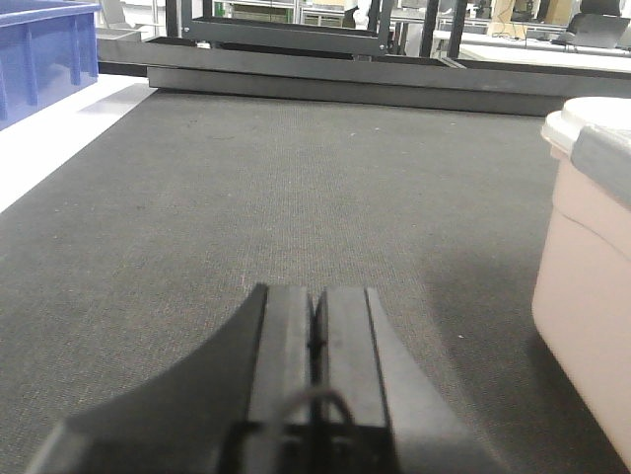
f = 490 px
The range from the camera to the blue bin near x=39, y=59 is 78.5 cm.
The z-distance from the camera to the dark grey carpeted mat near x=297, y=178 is 58.5 cm.
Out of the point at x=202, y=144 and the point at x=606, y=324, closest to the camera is the point at x=606, y=324.
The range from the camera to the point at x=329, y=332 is 9.2 cm.
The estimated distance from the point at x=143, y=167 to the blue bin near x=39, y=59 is 35.9 cm.
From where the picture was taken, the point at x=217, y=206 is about 49.7 cm away.
